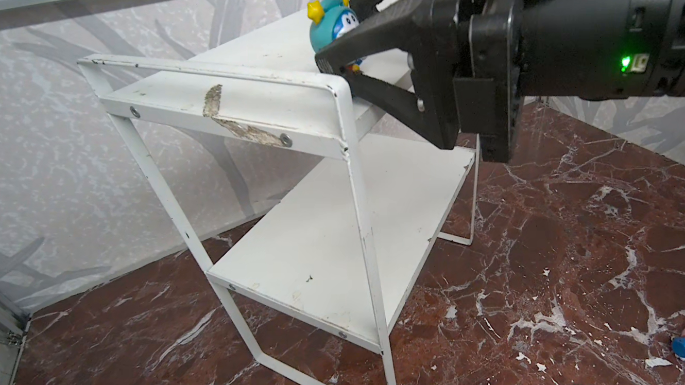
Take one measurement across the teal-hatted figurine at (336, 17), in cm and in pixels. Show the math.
Physical size ~ 2.4 cm
Edge pixels: (309, 29), (353, 11)
Size in the image = sqrt((353 - 309)**2 + (29 - 11)**2) = 48 px
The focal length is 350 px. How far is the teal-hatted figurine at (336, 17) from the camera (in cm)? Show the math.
Distance from the camera = focal length * physical size / size in the image = 350 * 2.4 / 48 = 17.5 cm
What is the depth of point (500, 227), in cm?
58.9
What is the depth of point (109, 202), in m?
0.566
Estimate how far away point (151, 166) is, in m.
0.282
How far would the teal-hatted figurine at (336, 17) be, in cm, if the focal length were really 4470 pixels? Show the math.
Distance from the camera = focal length * physical size / size in the image = 4470 * 2.4 / 48 = 223.5 cm
